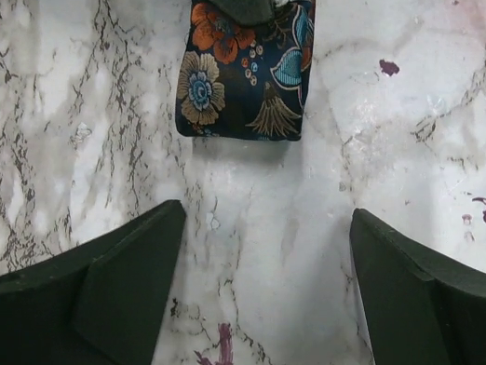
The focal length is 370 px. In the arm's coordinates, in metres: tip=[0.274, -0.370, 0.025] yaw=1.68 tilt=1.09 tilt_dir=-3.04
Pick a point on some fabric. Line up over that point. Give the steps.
Fabric: at (244, 75)
Where the gripper would land: (261, 220)
Offset right in the picture ~ -0.006 m
Offset up in the picture ~ 0.048 m
Picture right, in the arm's axes = (cos(yaw), sin(yaw)) = (cos(1.68), sin(1.68)) = (-0.109, 0.994)
Picture up, in the arm's axes = (-sin(yaw), cos(yaw)) = (-0.994, -0.109)
Move = offset right * picture right + offset up * picture up = -0.006 * (-0.109, 0.994) + 0.048 * (-0.994, -0.109) = (-0.047, -0.011) m
New position = tip + move = (0.274, -0.370) + (-0.047, -0.011) = (0.227, -0.381) m
Length of the move = sqrt((-0.047)**2 + (-0.011)**2) = 0.048 m
Lined up to begin with (within 0.02 m)? 0.048 >= 0.02, so no
